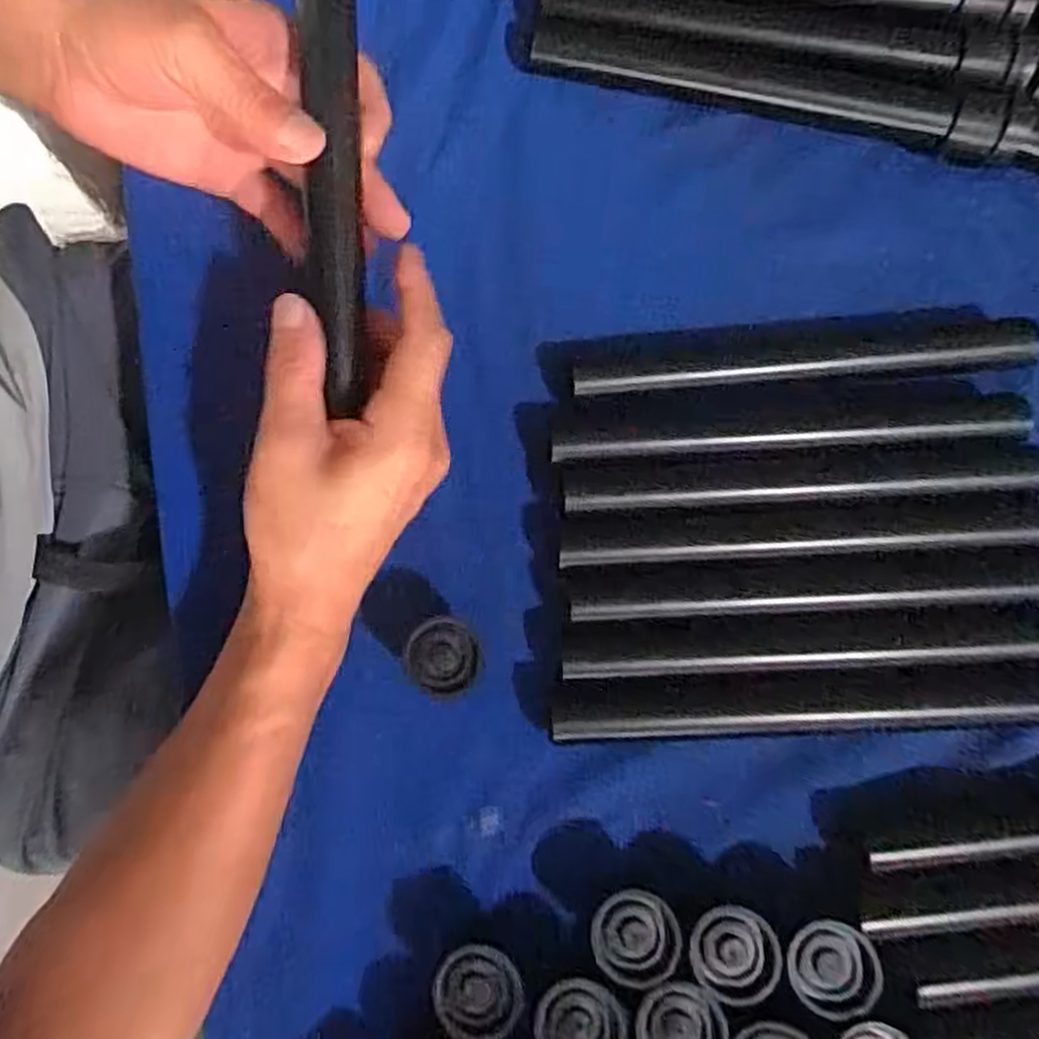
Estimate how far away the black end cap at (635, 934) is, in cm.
30.8
